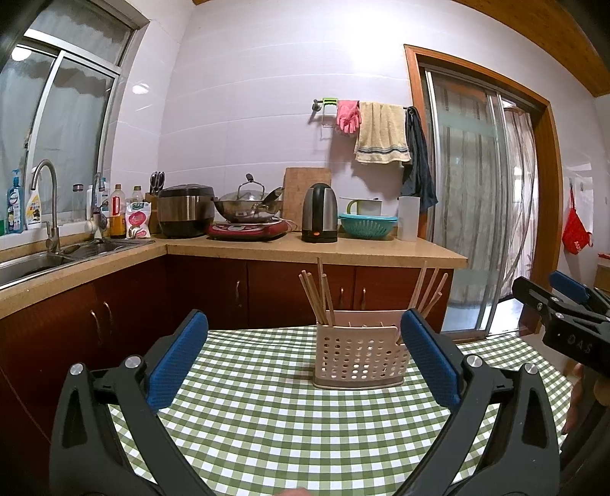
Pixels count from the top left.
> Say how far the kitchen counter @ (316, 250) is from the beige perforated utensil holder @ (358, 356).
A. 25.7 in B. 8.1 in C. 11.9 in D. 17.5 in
D
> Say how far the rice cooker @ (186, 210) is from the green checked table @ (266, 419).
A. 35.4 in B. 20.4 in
A
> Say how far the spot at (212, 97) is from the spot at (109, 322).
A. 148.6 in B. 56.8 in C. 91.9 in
B
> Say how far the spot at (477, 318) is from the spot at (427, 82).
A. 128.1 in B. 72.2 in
B
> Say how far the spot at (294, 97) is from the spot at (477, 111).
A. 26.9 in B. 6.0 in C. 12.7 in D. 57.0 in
D
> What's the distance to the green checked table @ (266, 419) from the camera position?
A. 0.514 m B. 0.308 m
B
